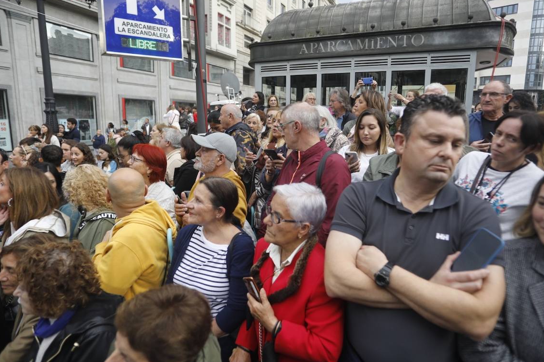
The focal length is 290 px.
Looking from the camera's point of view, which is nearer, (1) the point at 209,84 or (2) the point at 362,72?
(2) the point at 362,72

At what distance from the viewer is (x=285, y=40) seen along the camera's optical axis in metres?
10.9

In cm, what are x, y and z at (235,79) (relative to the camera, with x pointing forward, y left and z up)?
(817, 101, 288)

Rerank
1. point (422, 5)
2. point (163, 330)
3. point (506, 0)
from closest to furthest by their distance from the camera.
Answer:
point (163, 330)
point (422, 5)
point (506, 0)

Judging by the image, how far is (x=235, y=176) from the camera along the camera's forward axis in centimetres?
337

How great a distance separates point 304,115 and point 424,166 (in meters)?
1.53

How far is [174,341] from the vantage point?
1.40m

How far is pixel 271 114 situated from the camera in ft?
18.3

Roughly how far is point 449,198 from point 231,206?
5.04 feet

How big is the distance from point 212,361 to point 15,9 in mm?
16170

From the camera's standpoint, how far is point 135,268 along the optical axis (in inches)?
85.7

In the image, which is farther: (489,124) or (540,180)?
(489,124)

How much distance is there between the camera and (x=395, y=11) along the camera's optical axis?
30.8 feet

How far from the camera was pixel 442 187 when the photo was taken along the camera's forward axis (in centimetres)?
150

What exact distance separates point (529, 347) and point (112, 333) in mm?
2098

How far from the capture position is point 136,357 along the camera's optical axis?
4.64 ft

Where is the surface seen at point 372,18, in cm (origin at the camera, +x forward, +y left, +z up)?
(972, -345, 559)

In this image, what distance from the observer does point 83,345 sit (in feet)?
5.46

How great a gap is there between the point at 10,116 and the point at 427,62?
52.7 ft

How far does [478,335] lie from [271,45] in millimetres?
11638

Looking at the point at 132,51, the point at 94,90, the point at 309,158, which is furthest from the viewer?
the point at 94,90

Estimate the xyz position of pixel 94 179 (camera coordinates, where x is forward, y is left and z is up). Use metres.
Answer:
(2.96, 1.75, 0.02)

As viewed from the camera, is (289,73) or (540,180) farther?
(289,73)
